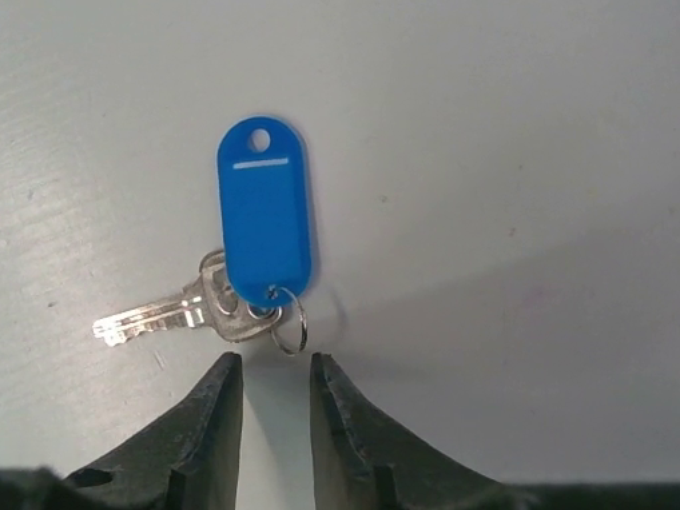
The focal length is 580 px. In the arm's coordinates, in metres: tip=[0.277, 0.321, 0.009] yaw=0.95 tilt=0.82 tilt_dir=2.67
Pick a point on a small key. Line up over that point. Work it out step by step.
Small key: at (207, 305)
Where the gripper would land: (277, 361)
Gap right in the image ≈ -0.018 m
Gap up in the image ≈ 0.015 m
Image right, in the arm's axes = (cos(yaw), sin(yaw)) = (cos(0.95), sin(0.95)) = (0.582, 0.813)
Image up, in the arm's axes = (-sin(yaw), cos(yaw)) = (-0.813, 0.582)
Move = gap right · image right + gap up · image up = -0.018 · (0.582, 0.813) + 0.015 · (-0.813, 0.582) = (-0.023, -0.006) m
Goal = tip + move = (0.277, 0.321) + (-0.023, -0.006) = (0.254, 0.315) m
Distance to move = √((-0.023)² + (-0.006)²) = 0.024 m
Lined up to begin with (within 0.02 m)? 0.024 ≥ 0.02, so no
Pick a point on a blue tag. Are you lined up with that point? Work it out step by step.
Blue tag: at (262, 179)
Where the gripper would land: (277, 361)
Gap right in the image ≈ -0.003 m
Gap up in the image ≈ 0.048 m
Image right, in the arm's axes = (cos(yaw), sin(yaw)) = (cos(0.95), sin(0.95)) = (0.582, 0.813)
Image up, in the arm's axes = (-sin(yaw), cos(yaw)) = (-0.813, 0.582)
Move = gap right · image right + gap up · image up = -0.003 · (0.582, 0.813) + 0.048 · (-0.813, 0.582) = (-0.041, 0.025) m
Goal = tip + move = (0.277, 0.321) + (-0.041, 0.025) = (0.236, 0.346) m
Distance to move = √((-0.041)² + 0.025²) = 0.048 m
Lined up (within 0.02 m)? 0.048 ≥ 0.02, so no
